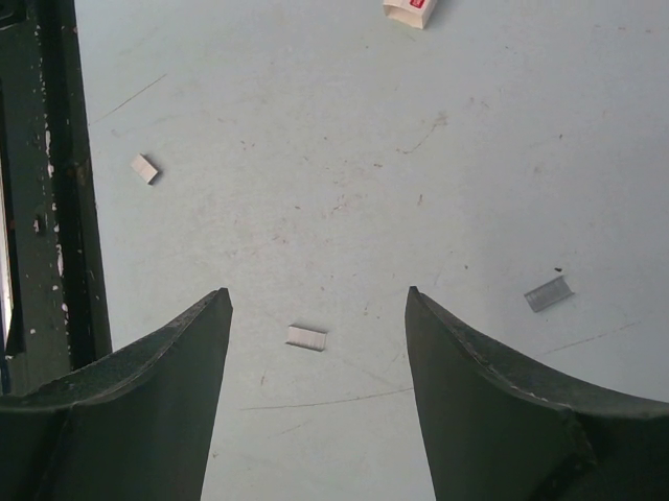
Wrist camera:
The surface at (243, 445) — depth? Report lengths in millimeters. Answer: 310 mm
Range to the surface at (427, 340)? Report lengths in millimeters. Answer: 121 mm
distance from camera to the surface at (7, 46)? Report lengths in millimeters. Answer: 369 mm
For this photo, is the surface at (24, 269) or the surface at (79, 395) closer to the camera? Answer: The surface at (79, 395)
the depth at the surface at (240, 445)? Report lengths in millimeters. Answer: 311 mm
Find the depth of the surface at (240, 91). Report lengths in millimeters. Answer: 333 mm
